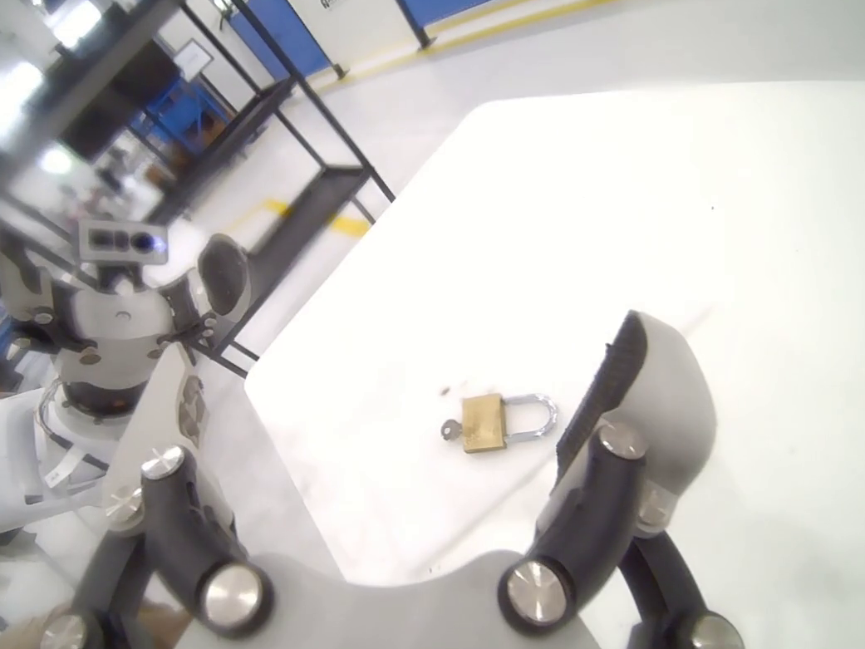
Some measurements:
In camera coordinates, the lock @ x=481, y=425 has a depth of 32.2 centimeters.
Judging from the image, the lock @ x=481, y=425 is about 9.7 centimeters long.
The lock @ x=481, y=425 is approximately 4.4 centimeters in width.
